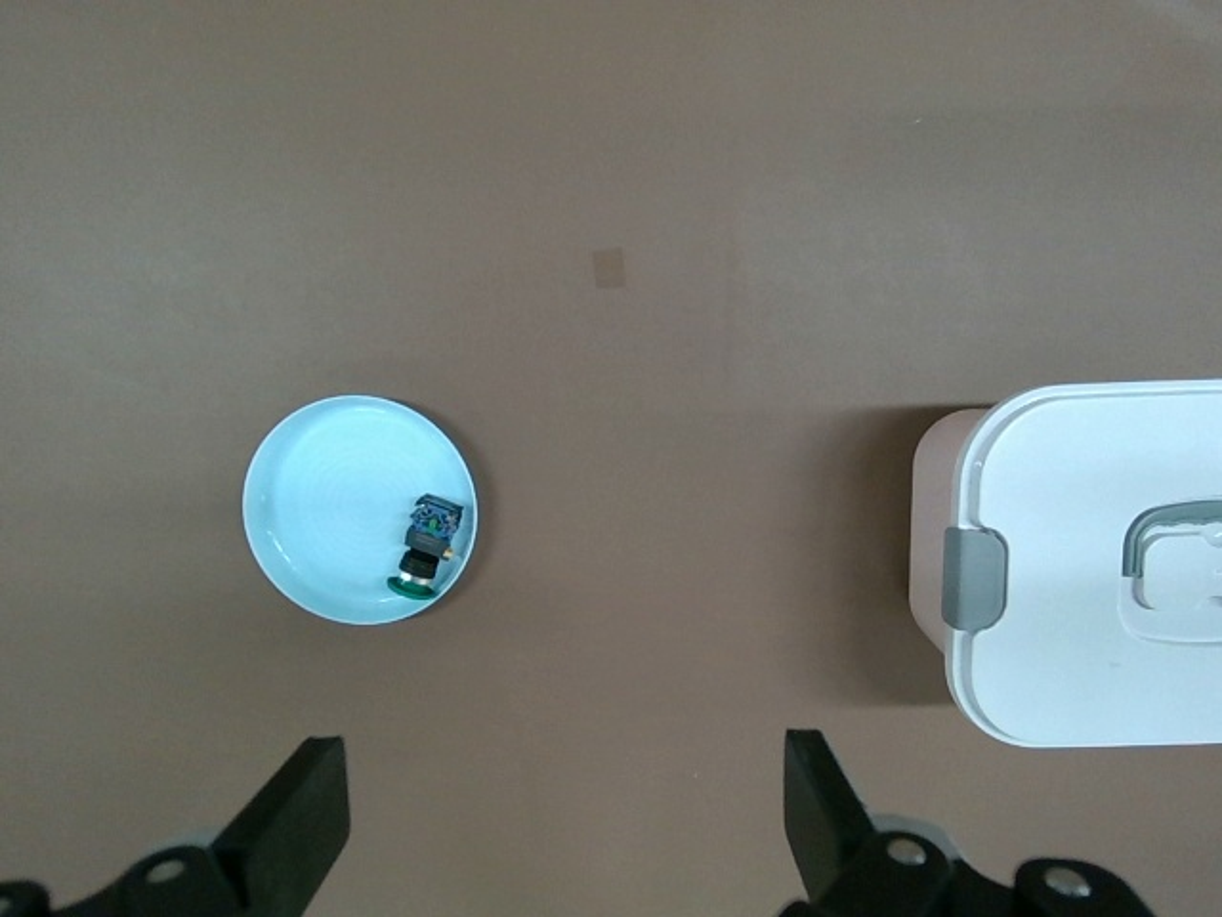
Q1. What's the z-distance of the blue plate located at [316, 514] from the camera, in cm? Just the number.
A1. 59.9

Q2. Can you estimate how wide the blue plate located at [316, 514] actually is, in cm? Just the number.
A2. 18.4

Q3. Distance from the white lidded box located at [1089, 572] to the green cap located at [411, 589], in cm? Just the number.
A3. 47.4

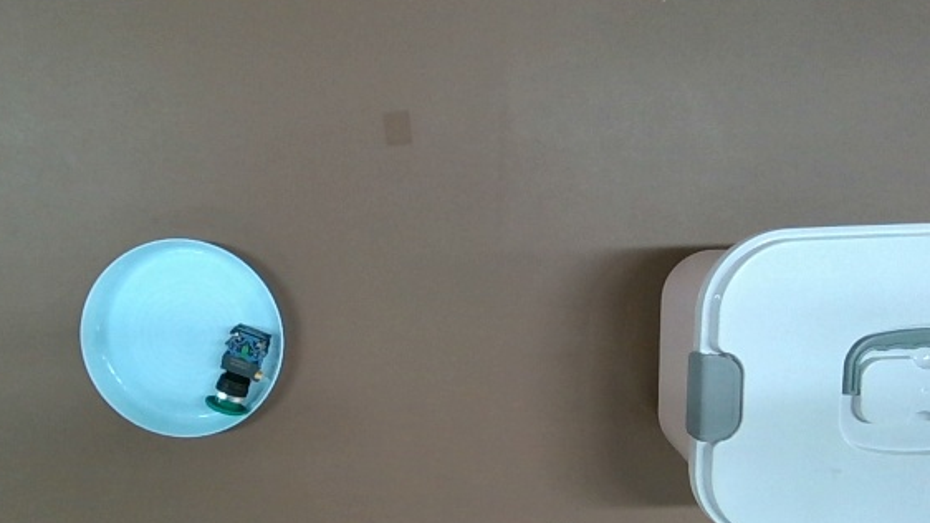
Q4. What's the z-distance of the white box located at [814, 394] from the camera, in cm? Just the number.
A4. 45.5

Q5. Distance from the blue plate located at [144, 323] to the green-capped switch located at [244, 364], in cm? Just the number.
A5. 10.7

